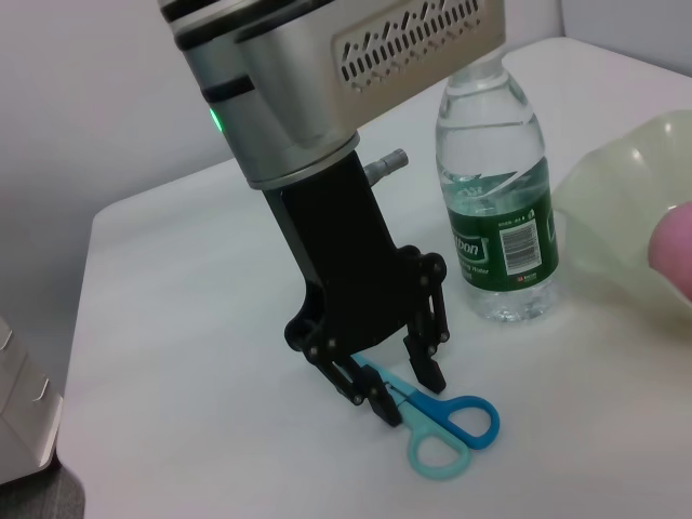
sensor-to-bottle @ 496,207 distance: 35.6 cm
depth at the point at 616,105: 60.6 cm
which nearer the point at 65,171 or the peach @ 674,248: the peach @ 674,248
farther from lens, the point at 509,317 or the point at 125,124: the point at 125,124
the point at 117,202 depth value: 74.6 cm
the point at 436,408 z distance from camera: 35.5 cm
